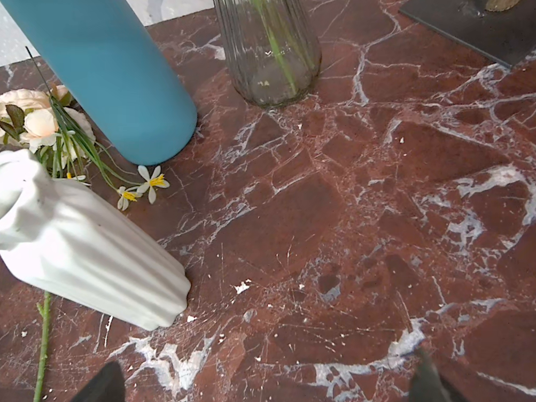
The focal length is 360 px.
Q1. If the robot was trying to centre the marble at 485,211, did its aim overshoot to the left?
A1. yes

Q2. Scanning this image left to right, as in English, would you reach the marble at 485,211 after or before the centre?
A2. after

